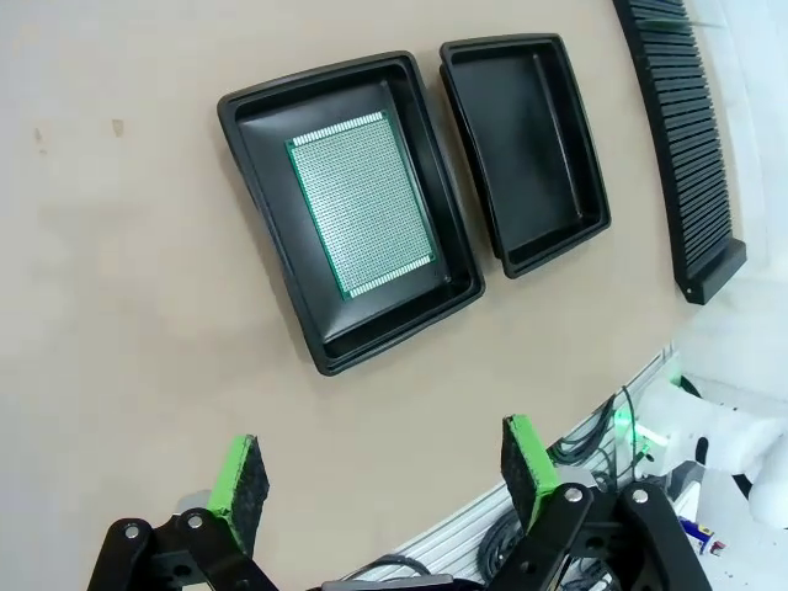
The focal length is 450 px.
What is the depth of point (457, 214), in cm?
31.1
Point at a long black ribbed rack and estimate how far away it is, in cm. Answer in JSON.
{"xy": [683, 137], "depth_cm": 45.1}
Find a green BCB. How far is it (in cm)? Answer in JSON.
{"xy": [360, 203], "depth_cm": 30.7}
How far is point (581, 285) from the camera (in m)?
0.42
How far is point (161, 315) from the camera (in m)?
0.26
